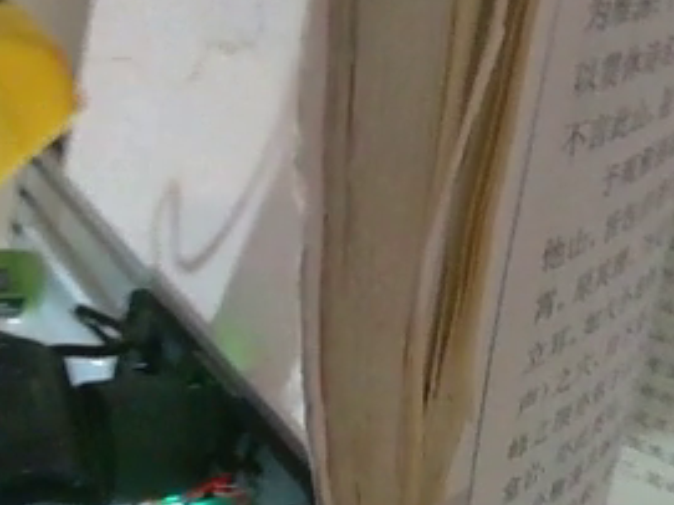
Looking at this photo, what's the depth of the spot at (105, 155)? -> 61.6 cm.
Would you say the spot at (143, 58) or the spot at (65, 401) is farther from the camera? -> The spot at (143, 58).
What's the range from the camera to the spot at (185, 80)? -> 53.1 cm.
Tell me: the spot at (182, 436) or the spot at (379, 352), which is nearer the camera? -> The spot at (379, 352).
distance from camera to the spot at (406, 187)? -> 7.3 cm.
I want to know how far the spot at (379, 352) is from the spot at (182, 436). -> 40.8 cm.
